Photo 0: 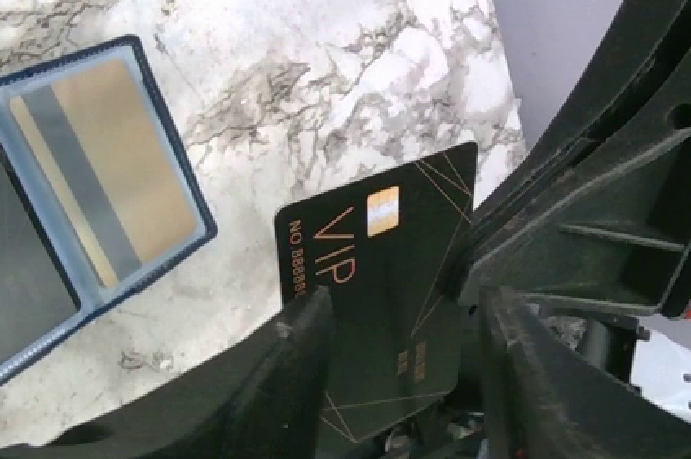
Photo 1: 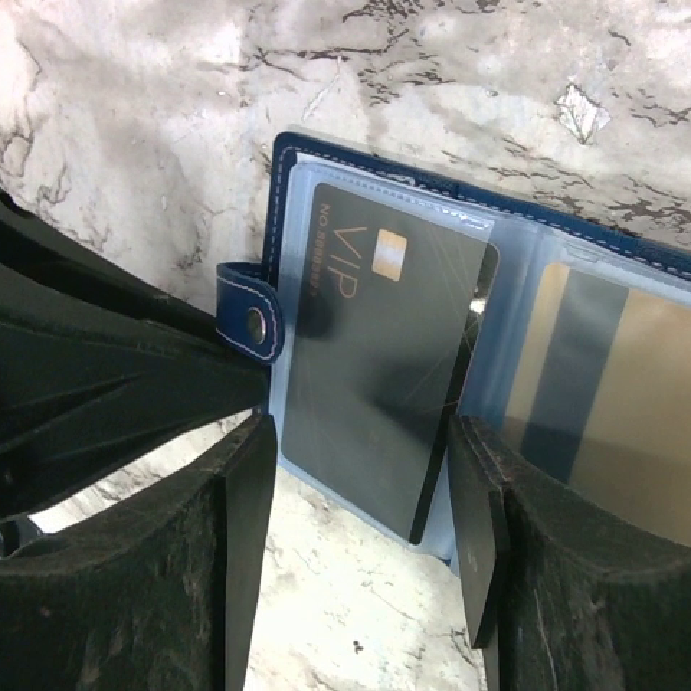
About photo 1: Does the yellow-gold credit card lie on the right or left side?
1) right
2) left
1) right
